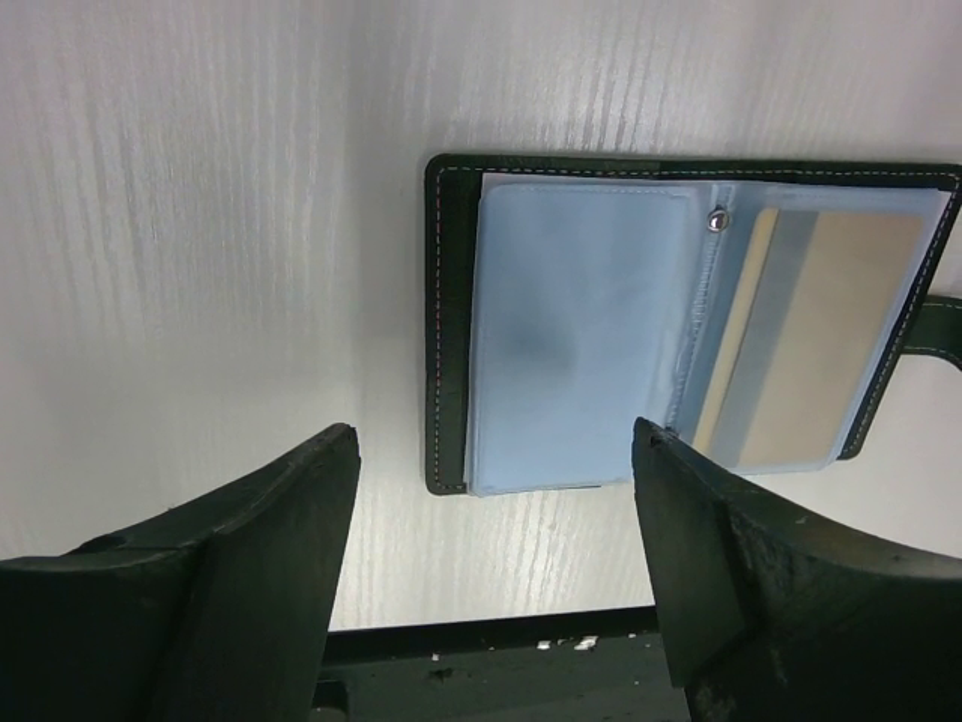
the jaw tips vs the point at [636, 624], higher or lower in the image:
Higher.
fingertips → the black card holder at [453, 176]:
6.5 centimetres.
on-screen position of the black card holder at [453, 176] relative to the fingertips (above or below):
Above.
